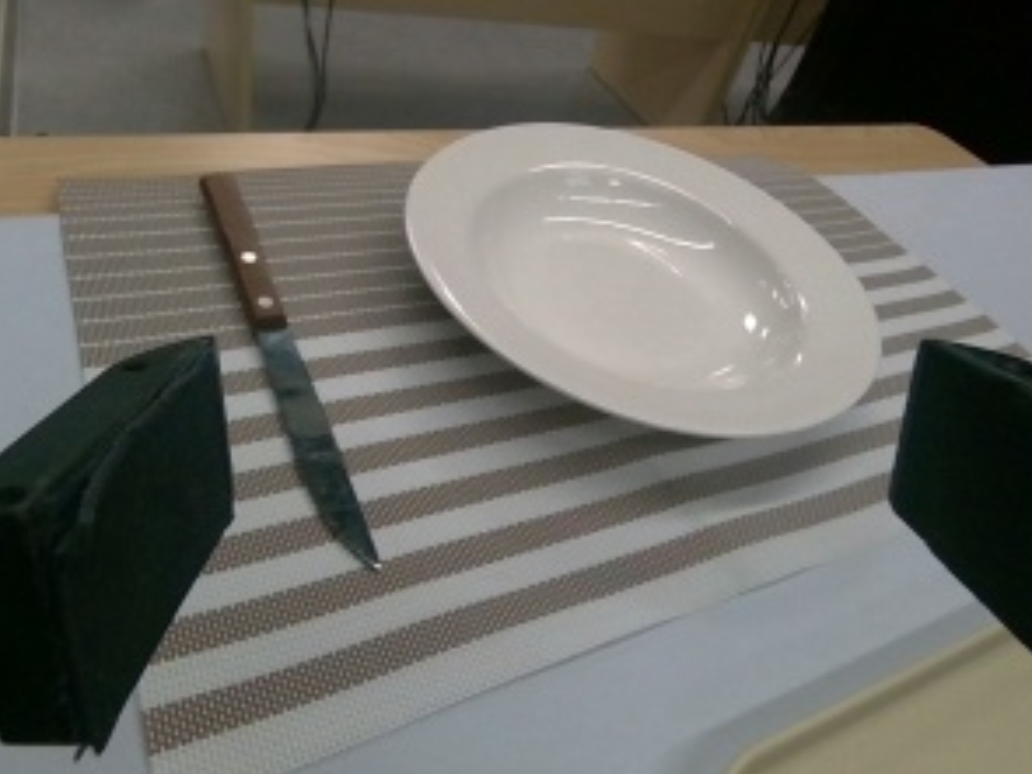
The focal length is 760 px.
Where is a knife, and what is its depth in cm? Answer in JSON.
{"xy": [285, 390], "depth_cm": 27.4}
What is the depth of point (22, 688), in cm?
6.3
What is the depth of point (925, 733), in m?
0.23
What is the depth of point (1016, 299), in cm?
45.5
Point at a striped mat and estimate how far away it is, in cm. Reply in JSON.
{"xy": [529, 502], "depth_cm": 26.6}
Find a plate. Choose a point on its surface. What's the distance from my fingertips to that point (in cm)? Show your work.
Where the fingertips would meet: at (550, 374), depth ≈ 11.2 cm
Plate: at (641, 271), depth ≈ 36.8 cm
Forward = object depth - fingertip depth = 36.8 - 11.2 = 25.6 cm
Right of the fingertips ≈ 6.7 cm
Down from the fingertips ≈ -4.5 cm
Straight-line distance = sqrt(forward^2 + right^2 + down^2) = sqrt(25.6^2 + 6.7^2 + (-4.5)^2) = 26.8 cm
